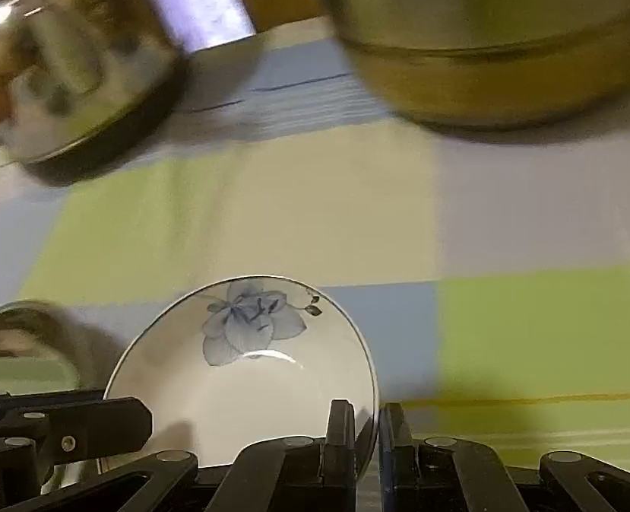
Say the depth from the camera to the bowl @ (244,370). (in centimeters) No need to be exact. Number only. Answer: 19
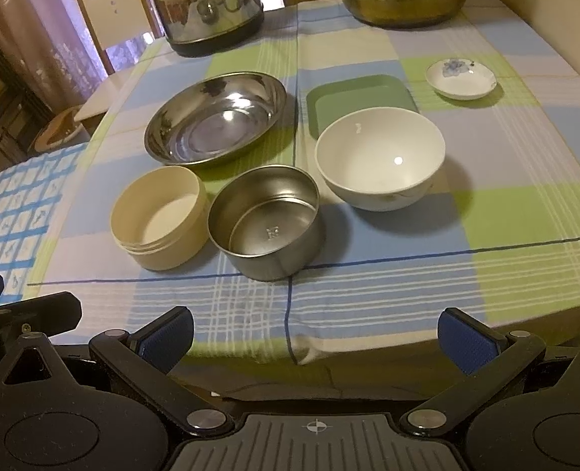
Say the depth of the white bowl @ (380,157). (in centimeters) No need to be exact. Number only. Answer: 37
